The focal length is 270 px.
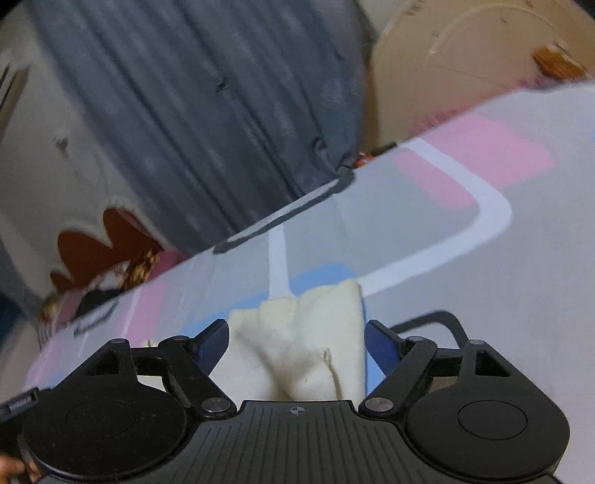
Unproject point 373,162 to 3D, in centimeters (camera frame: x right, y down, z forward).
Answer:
(11.0, -13.4, 36.3)

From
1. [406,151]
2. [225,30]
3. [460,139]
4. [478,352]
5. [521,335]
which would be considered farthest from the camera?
[225,30]

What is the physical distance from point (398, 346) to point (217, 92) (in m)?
1.198

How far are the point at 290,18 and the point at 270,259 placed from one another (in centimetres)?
100.6

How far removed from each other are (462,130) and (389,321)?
0.284 meters

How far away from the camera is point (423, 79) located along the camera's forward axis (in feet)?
2.957

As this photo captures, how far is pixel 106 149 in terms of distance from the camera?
3.547 feet

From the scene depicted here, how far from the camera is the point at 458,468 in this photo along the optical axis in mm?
33

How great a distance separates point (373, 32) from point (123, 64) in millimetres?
1103

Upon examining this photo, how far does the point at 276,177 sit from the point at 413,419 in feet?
4.000

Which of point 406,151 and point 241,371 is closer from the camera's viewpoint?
point 241,371

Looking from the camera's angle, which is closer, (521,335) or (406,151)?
(521,335)

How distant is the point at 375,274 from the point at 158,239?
146.0cm

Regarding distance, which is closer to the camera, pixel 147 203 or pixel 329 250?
pixel 329 250

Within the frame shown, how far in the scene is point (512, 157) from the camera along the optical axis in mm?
212

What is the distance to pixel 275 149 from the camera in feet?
3.631

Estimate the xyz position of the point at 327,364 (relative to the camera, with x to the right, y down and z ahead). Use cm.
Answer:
(2.3, 7.6, 18.7)

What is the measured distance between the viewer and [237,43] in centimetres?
82.3

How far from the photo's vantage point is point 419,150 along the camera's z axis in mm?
319

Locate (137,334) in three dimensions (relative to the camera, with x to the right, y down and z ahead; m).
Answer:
(-0.258, 0.126, 0.387)

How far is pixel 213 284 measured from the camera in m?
0.364

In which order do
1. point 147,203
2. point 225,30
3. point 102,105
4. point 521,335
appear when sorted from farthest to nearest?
point 147,203 > point 102,105 > point 225,30 > point 521,335

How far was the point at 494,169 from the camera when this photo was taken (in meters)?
0.219
